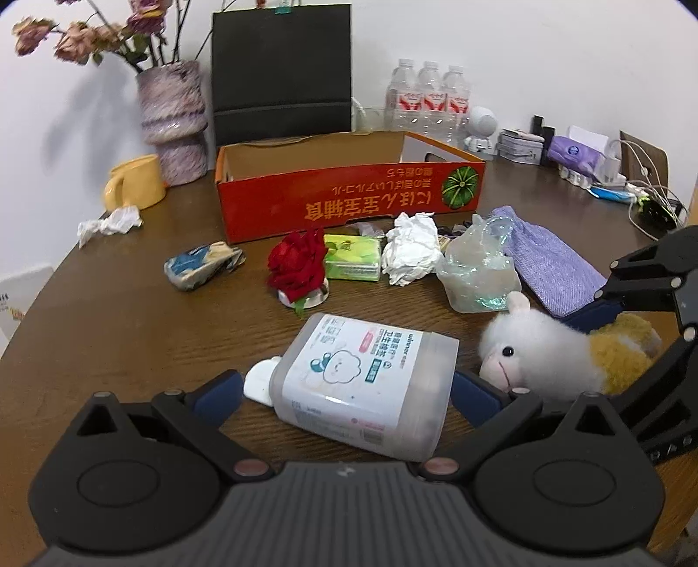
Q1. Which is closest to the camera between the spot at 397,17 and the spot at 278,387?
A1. The spot at 278,387

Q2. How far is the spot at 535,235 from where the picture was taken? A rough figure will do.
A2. 30 centimeters

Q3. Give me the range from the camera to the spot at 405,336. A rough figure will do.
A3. 16 centimeters

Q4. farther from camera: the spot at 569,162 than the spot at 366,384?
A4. Yes

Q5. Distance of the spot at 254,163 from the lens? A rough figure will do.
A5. 49 centimeters

